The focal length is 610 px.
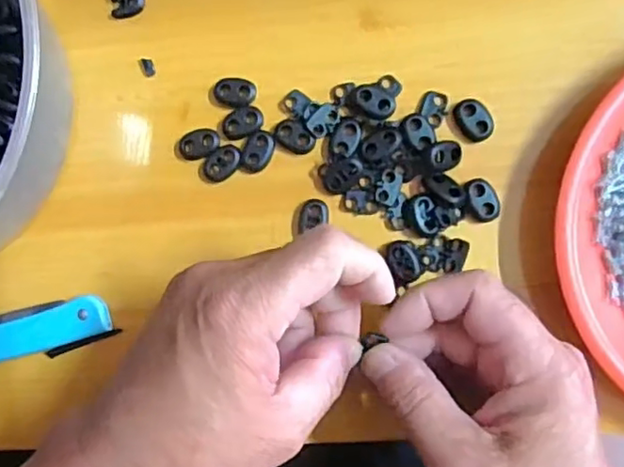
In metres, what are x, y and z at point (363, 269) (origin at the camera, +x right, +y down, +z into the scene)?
(0.019, 0.014, 0.243)

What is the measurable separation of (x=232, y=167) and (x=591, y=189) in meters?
0.169

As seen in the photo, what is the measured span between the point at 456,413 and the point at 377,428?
7.3 centimetres

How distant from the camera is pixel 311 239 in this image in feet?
0.760

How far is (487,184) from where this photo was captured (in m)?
0.318

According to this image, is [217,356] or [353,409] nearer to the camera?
[217,356]

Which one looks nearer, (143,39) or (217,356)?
(217,356)

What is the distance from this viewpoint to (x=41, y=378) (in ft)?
1.069

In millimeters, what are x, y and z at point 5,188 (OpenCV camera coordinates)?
(-123, -19, 234)

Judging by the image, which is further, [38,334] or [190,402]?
[38,334]

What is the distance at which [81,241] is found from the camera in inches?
12.58

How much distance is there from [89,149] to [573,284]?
24.8 centimetres

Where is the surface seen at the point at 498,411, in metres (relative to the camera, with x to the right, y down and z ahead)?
(0.072, 0.070, 0.252)

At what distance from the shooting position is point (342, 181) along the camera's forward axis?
0.317 meters

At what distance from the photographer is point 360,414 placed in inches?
12.67

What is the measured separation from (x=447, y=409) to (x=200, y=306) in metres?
0.112

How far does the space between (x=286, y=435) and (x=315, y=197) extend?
132 millimetres

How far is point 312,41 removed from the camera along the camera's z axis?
32.8cm

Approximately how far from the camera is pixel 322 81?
32.6 cm

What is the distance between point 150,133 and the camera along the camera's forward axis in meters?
0.325

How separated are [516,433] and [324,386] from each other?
74 mm
